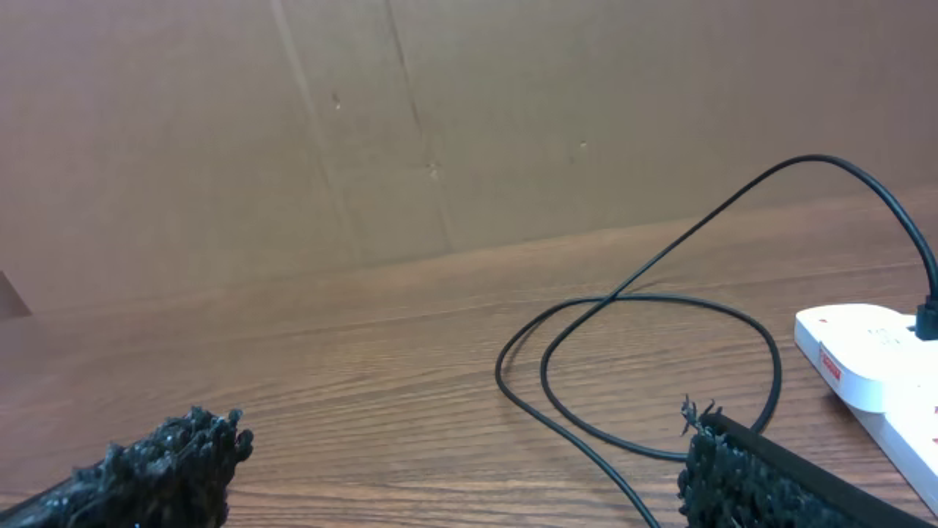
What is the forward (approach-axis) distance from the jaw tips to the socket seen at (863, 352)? 14.7cm
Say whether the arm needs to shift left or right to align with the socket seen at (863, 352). Right
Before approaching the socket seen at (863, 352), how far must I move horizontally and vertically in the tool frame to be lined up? Right 22.1cm; down 8.3cm
